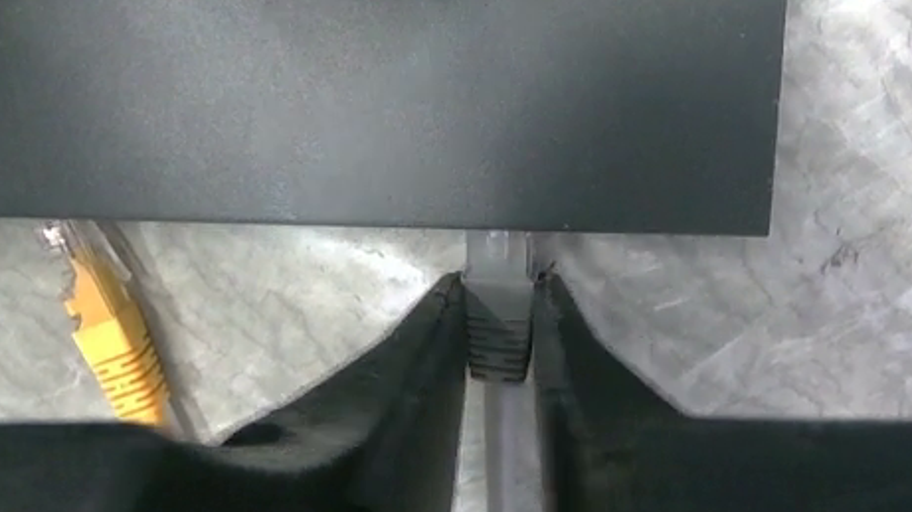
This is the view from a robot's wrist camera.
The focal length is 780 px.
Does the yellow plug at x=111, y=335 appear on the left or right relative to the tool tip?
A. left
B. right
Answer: A.
